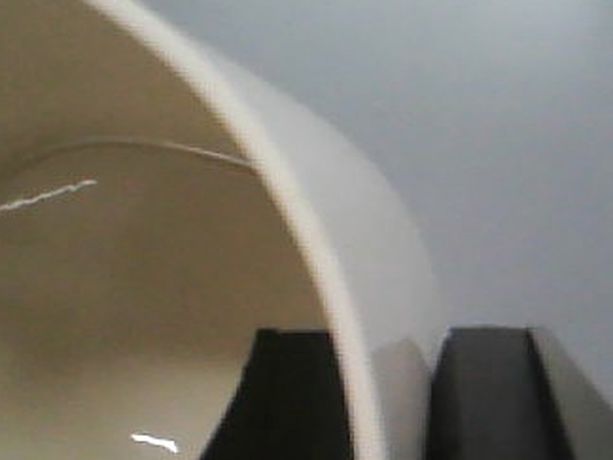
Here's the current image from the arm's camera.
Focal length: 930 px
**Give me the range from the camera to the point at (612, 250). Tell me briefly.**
About 1315mm from the camera.

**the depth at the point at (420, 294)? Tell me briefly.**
About 122mm from the camera.

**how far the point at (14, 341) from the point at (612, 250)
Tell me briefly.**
Roughly 1240mm in a straight line.

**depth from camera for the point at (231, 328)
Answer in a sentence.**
It's 168mm away.

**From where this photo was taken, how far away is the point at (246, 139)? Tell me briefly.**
Roughly 94mm from the viewpoint.

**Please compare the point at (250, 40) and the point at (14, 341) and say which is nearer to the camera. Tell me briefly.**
The point at (14, 341), I think.

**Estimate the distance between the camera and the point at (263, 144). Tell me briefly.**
Depth: 94mm.

